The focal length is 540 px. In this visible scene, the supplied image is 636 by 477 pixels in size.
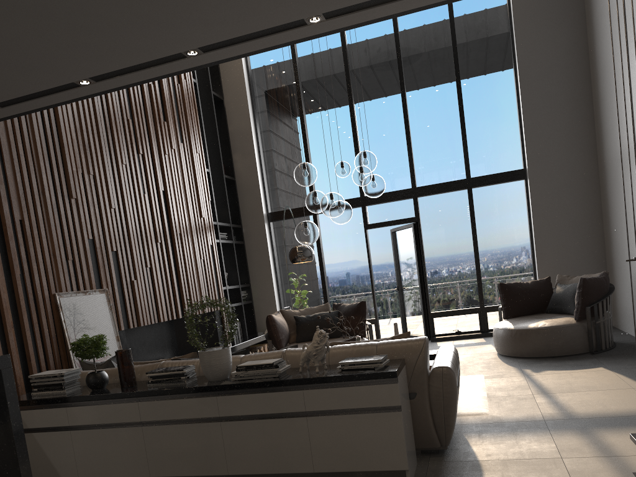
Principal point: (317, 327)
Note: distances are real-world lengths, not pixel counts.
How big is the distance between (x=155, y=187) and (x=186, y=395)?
4.02m

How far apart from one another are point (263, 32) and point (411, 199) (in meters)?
6.24

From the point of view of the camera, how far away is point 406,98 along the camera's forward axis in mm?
8739

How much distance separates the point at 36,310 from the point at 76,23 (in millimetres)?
2738

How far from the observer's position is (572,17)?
7.76m

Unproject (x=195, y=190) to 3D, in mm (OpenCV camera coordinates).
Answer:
(-1717, -1904, 7611)

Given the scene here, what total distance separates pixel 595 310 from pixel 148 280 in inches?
203

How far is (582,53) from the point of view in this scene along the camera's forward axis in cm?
779

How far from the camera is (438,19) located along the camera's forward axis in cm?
849

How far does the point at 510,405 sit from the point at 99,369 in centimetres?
336

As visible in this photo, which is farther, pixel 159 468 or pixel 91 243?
pixel 91 243

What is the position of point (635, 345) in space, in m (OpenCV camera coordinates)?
(3.74, 0.22, 6.41)

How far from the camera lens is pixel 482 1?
8.29 metres

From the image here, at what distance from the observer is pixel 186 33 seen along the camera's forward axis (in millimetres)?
2875

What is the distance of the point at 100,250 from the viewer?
554 cm

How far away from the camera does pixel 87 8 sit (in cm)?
250

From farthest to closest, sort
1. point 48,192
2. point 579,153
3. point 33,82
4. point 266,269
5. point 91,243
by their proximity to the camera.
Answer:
point 266,269 → point 579,153 → point 91,243 → point 48,192 → point 33,82

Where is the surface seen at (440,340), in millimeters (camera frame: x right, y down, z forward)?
(1986, 222, 8847)

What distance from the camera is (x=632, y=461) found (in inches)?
123

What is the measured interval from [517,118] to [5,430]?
8430 millimetres

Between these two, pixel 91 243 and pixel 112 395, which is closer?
pixel 112 395

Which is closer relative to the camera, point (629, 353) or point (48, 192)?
point (48, 192)

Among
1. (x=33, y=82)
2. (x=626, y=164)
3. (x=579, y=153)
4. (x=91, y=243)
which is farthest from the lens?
(x=579, y=153)
